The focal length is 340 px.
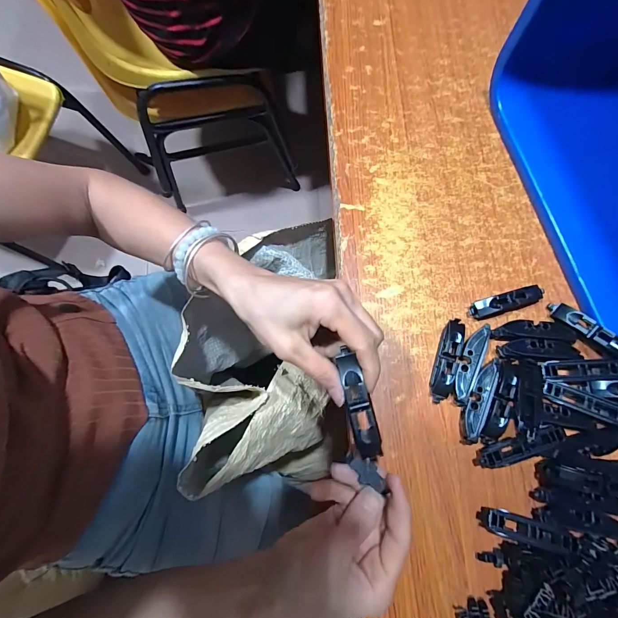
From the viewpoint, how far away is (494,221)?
0.357m

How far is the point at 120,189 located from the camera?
1.009 feet

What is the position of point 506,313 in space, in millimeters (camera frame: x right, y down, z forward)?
(204, 4, 331)

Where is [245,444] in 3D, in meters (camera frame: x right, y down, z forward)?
(-0.057, 0.125, 0.313)

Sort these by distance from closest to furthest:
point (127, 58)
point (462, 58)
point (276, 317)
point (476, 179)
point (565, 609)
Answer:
1. point (276, 317)
2. point (565, 609)
3. point (476, 179)
4. point (462, 58)
5. point (127, 58)

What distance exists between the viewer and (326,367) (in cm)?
23.4

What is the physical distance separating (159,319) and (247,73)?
20.38 inches

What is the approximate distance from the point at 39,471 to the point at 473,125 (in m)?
0.548

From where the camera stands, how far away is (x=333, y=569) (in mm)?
200

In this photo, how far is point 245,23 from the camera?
569 mm

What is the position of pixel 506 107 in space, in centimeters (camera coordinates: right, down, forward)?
(22.6, -23.0, 36.9)

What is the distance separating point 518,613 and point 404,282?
0.295m

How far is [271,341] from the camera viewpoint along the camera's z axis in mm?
233

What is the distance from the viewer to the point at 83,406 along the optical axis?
312 mm

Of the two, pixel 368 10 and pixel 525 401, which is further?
pixel 368 10

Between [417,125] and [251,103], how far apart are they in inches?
18.05

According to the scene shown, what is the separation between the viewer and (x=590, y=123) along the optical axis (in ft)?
1.259

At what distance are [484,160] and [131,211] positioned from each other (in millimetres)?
373

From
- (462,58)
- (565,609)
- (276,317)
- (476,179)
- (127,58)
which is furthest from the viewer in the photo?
(127,58)

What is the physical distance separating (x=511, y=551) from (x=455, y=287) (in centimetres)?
24.1

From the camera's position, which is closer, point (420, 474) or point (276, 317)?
point (276, 317)

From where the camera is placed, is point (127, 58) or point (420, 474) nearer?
point (420, 474)

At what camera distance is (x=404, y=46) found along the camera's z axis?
0.415 metres
